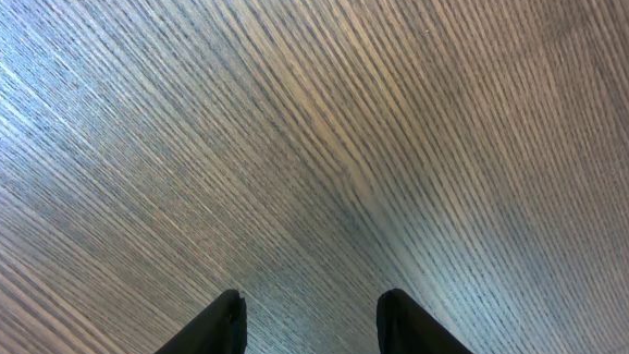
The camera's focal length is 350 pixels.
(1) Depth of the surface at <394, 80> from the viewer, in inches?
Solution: 4.8
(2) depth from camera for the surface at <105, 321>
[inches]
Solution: 6.0
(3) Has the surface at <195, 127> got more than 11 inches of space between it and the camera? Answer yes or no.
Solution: No.
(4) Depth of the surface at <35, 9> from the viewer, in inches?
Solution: 4.2
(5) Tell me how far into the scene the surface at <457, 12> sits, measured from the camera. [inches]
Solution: 4.5
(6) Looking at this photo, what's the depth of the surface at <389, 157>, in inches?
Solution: 5.2
